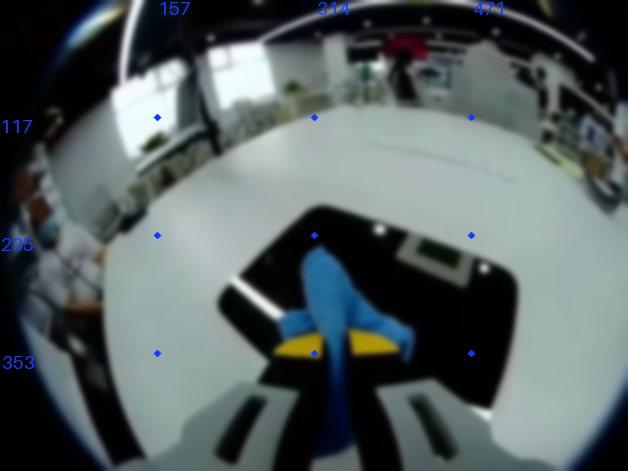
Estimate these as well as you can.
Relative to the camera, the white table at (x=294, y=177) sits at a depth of 32.0 cm.
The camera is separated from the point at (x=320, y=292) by 12.1 cm.
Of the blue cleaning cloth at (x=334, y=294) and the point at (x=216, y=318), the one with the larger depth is the point at (x=216, y=318).
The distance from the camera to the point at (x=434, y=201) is 22.3 cm.
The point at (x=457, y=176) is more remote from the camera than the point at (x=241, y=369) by 14.1 cm.
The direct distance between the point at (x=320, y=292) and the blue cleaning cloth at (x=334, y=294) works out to 0.8 cm.
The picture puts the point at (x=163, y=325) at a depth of 15.0 cm.
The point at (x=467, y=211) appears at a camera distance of 20.1 cm.
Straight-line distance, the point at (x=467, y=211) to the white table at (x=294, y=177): 25.6 cm.
